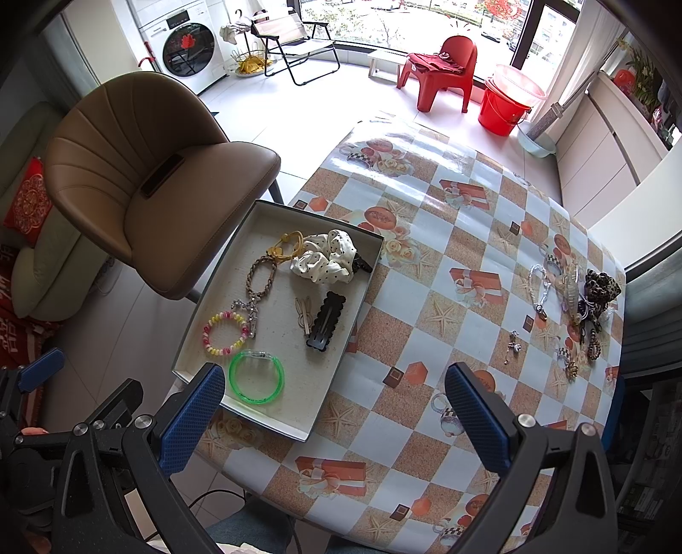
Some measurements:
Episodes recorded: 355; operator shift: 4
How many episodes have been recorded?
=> 355 episodes
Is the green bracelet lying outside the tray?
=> No, it's in the tray.
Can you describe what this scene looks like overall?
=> A table with a checked, starfish-patterned cover stands in a bright room, with a shallow tray of bracelets and hair accessories at its edge and more jewelry lying on the right side. A brown chair sits beside it, and a red chair, a red bucket and a folding chair are near the window. Two dark gripper fingers with blue pads reach in from the bottom of the view.
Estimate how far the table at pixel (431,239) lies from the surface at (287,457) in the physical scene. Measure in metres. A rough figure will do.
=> Estimated: 0.39 meters.
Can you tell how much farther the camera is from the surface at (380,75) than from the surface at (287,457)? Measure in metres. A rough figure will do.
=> Estimated 1.17 meters.
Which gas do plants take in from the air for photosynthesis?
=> Carbon dioxide
